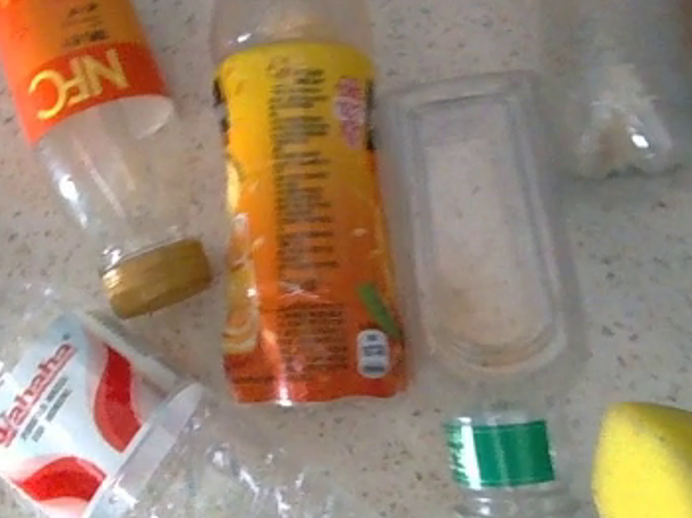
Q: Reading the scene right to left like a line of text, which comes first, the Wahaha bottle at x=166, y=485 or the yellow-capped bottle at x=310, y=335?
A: the yellow-capped bottle
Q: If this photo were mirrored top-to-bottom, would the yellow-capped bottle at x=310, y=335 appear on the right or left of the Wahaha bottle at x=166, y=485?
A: right
